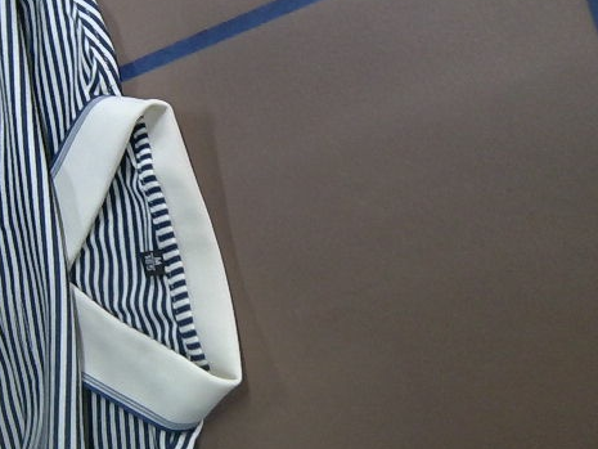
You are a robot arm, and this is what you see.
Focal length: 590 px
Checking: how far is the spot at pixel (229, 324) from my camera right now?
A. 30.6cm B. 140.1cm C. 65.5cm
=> A.
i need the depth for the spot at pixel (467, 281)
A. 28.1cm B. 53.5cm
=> A.
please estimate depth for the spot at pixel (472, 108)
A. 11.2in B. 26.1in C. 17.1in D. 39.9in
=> A.
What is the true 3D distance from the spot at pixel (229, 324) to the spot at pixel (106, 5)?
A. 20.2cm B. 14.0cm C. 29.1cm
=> A.
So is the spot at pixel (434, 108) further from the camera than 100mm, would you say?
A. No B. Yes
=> B.
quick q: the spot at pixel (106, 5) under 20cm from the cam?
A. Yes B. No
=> B.
